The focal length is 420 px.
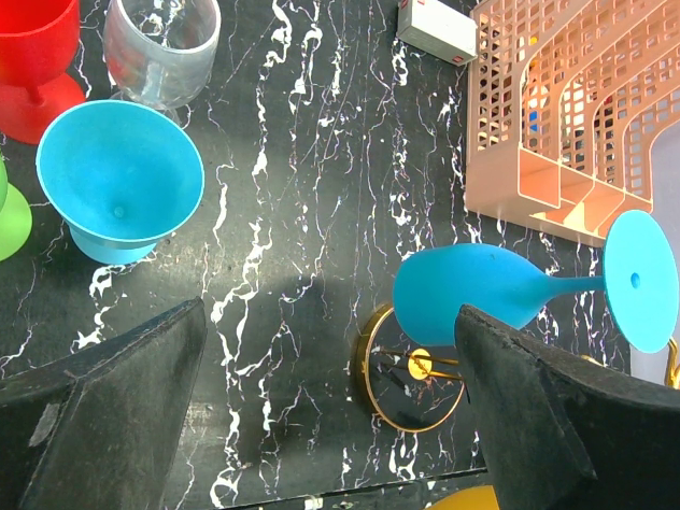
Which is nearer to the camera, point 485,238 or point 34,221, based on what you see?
point 34,221

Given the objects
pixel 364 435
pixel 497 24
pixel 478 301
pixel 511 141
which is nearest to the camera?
pixel 478 301

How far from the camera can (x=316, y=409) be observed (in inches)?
17.65

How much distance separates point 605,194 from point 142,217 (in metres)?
0.644

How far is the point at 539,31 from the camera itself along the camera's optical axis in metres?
0.531

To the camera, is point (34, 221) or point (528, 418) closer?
point (528, 418)

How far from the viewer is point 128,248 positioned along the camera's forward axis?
9.82 inches

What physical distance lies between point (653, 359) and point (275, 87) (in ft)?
2.575

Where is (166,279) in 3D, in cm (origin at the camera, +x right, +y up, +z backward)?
(-16.1, -2.3, -38.8)

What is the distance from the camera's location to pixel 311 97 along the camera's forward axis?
48.9 cm

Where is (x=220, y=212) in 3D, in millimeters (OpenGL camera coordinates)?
(-120, 42, -421)

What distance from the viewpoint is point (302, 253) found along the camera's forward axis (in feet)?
1.512

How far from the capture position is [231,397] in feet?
1.331

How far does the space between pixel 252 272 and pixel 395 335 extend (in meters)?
0.180

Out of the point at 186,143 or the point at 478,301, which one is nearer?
the point at 186,143

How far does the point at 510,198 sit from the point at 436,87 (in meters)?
0.189

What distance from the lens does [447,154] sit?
587 millimetres

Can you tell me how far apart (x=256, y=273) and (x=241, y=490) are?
0.210 m

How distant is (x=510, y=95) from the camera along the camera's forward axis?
0.563 metres

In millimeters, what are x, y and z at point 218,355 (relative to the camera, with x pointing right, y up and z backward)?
(-117, -97, -404)

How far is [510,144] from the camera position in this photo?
1.768ft

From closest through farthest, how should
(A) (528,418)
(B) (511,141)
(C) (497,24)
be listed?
(A) (528,418) < (B) (511,141) < (C) (497,24)

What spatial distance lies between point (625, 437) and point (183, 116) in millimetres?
434
